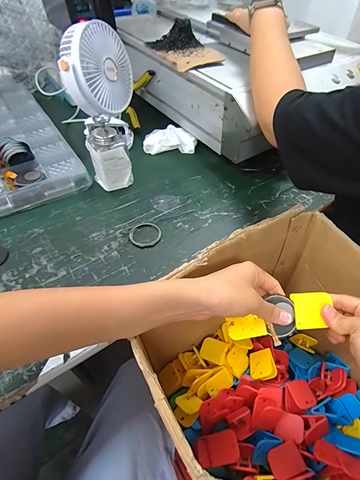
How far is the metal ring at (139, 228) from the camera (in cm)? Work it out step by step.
Opposite edges: (128, 235), (162, 235)
True span ≈ 5.1 cm
Span in pixels = 162 - 128 = 34 px
Focal length ≈ 290 px
Depth = focal length * true span / span in pixels = 290 * 5.1 / 34 = 43.5 cm
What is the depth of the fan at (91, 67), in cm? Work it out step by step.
Opposite edges: (93, 19), (93, 115)
True span ≈ 18.0 cm
Span in pixels = 115 - 19 = 96 px
Depth = focal length * true span / span in pixels = 290 * 18.0 / 96 = 54.4 cm
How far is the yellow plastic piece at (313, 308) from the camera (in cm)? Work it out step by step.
Opposite edges: (290, 299), (332, 299)
True span ≈ 4.6 cm
Span in pixels = 332 - 290 = 42 px
Depth = focal length * true span / span in pixels = 290 * 4.6 / 42 = 31.8 cm
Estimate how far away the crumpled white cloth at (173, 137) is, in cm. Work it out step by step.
Opposite edges: (143, 141), (197, 140)
True span ≈ 11.4 cm
Span in pixels = sqrt((197 - 143)^2 + (141 - 140)^2) = 54 px
Depth = focal length * true span / span in pixels = 290 * 11.4 / 54 = 61.2 cm
